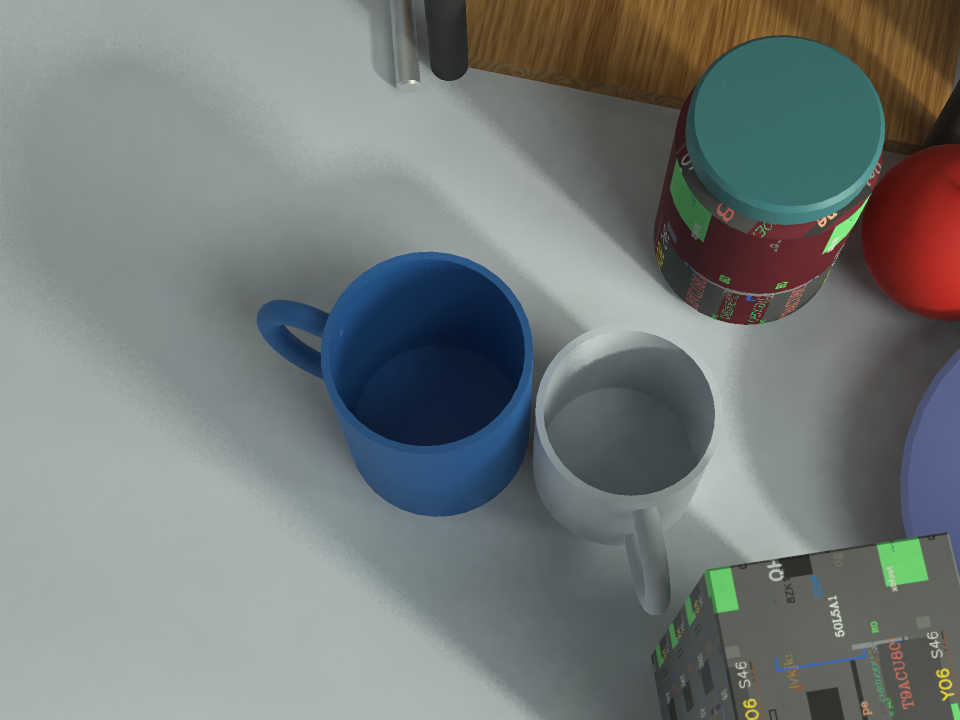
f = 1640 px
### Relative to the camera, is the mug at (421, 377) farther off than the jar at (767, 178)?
Yes

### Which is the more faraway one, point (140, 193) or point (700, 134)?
point (140, 193)

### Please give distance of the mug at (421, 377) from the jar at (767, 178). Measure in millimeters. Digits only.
184

